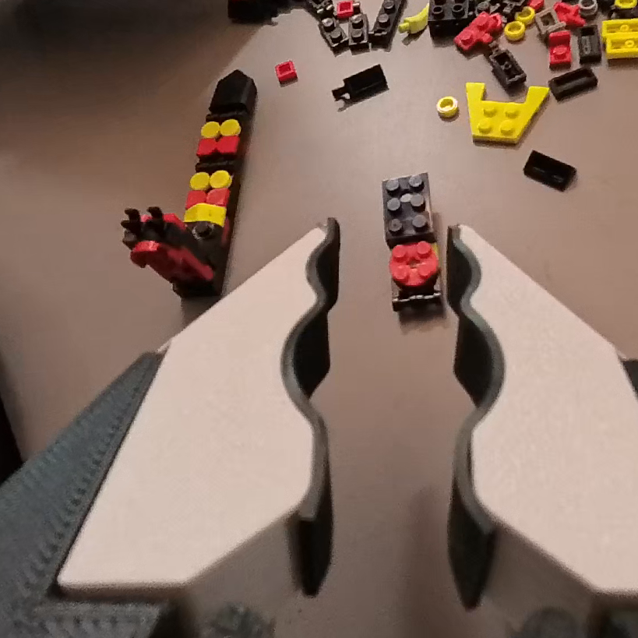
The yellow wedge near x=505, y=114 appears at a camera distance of 21.8 centimetres.
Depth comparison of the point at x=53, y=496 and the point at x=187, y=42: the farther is the point at x=187, y=42.
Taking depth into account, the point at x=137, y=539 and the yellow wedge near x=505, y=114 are 19.7 centimetres apart.
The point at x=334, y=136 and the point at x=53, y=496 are 19.4 centimetres apart.
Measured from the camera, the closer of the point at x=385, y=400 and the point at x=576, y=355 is the point at x=576, y=355.
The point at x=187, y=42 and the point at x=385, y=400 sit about 19.7 centimetres from each other.
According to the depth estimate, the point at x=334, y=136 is 24.4 centimetres from the camera.
